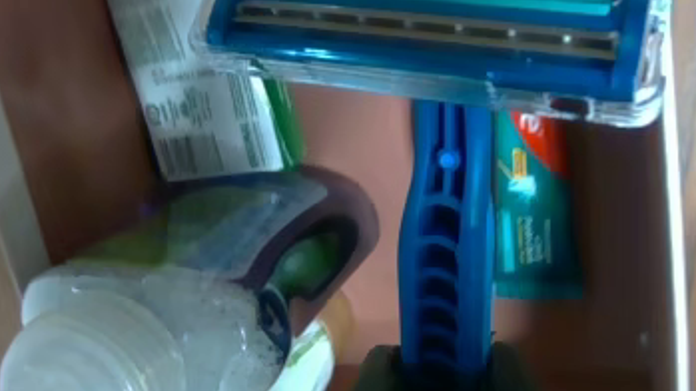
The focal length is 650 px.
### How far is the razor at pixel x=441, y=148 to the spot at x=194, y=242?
around 0.137 m

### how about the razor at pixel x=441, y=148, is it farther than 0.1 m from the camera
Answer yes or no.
no

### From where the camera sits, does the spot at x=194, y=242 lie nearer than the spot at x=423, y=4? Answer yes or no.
no

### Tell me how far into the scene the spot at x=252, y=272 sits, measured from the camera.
around 0.189 m

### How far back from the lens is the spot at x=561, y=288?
around 0.236 m

